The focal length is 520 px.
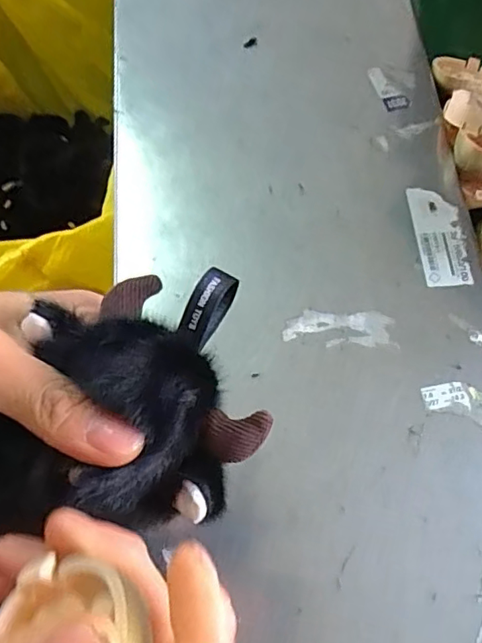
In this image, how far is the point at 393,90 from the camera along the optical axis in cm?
42.3

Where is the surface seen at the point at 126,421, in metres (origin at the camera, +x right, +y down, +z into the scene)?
(-0.035, 0.033, 0.168)

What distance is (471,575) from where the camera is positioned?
0.248 metres

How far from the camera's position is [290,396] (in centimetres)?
30.5

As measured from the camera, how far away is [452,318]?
32.3cm

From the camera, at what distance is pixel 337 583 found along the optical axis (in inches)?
9.85

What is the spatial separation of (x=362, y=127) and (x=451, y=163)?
7.2 centimetres

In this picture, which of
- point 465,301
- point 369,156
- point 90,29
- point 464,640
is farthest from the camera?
point 90,29

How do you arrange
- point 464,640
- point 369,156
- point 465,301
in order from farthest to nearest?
point 369,156 → point 465,301 → point 464,640

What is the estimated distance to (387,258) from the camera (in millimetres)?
352

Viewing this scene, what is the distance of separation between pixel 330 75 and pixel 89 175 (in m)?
0.497

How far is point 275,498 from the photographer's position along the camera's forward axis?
0.274 meters

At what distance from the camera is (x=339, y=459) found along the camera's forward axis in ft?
0.936

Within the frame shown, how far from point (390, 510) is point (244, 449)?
14.4 centimetres

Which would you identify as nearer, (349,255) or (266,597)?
(266,597)

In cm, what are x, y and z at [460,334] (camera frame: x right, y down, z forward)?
(13.9, 0.9, 31.9)

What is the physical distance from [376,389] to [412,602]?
12.1 centimetres

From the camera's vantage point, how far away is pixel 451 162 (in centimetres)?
39.2

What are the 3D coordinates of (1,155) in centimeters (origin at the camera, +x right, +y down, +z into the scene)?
(-33.5, -22.7, 85.7)

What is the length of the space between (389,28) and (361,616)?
44.4cm

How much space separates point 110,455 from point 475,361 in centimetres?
23.6

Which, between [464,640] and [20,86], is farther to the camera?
[20,86]

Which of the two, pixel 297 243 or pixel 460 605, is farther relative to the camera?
pixel 297 243
